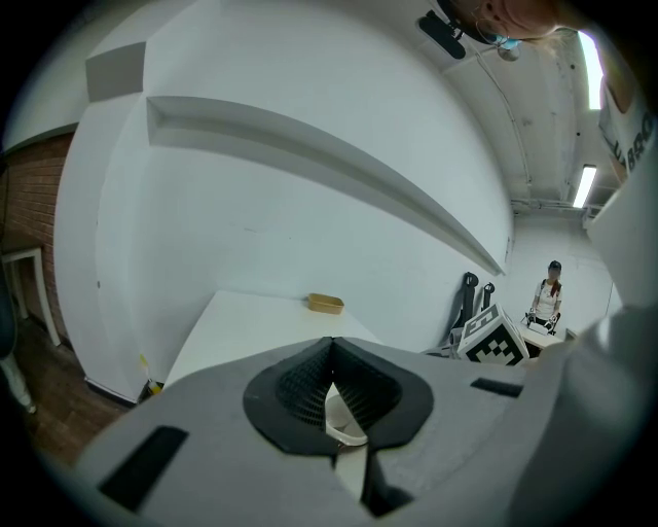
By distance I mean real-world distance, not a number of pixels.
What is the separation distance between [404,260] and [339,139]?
0.847 m

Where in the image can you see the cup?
(344, 423)

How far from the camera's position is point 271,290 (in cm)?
70.7

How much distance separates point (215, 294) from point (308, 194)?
24.07 inches

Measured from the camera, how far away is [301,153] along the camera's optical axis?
0.644 m

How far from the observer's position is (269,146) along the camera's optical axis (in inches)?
22.89

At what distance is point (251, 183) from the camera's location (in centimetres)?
58.7

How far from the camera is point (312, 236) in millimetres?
740

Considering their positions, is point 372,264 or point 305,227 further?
point 372,264

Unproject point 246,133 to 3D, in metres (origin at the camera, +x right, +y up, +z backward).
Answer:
(-0.375, 0.573, -0.525)

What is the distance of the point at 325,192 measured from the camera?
28.63 inches

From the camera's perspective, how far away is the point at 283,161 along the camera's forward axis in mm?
620

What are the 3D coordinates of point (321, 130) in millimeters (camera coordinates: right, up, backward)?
(-36, 520, -507)

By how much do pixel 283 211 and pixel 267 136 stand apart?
36.5cm

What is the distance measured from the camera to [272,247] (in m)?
0.676

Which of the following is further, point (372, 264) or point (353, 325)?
point (372, 264)

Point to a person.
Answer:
[552,293]

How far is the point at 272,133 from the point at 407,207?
907 mm

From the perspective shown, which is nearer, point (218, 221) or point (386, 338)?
point (218, 221)
